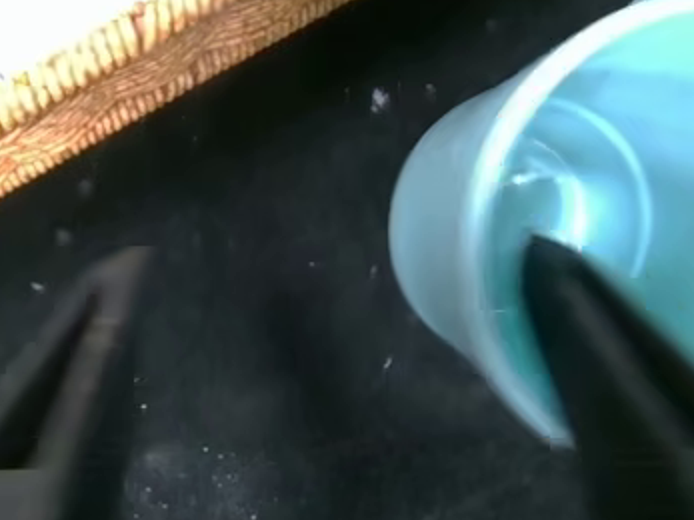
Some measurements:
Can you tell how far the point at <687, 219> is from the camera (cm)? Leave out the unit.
16.4
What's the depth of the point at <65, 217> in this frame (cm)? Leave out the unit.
18.3
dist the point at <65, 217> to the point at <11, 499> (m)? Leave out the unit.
0.131
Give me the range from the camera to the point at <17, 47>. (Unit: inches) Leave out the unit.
6.4
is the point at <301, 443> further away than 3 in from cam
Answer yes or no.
yes
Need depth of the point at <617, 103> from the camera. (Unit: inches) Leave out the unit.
6.6
